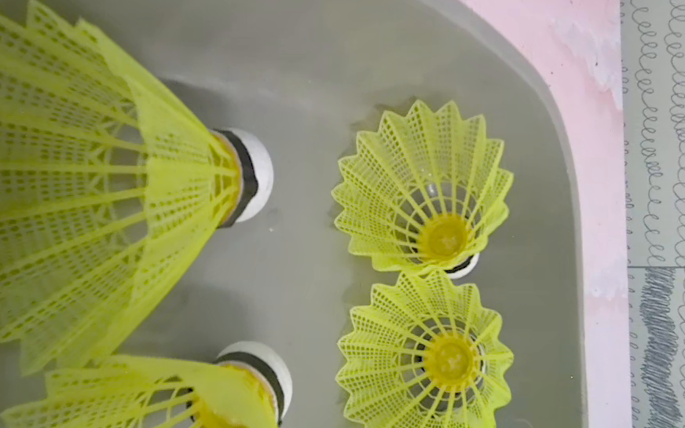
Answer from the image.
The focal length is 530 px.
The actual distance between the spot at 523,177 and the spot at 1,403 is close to 8 inches.
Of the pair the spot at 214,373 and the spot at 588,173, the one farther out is the spot at 588,173.
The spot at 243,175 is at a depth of 5 inches.
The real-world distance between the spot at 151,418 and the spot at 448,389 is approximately 5 inches.
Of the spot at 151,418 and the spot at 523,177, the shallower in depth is the spot at 151,418.
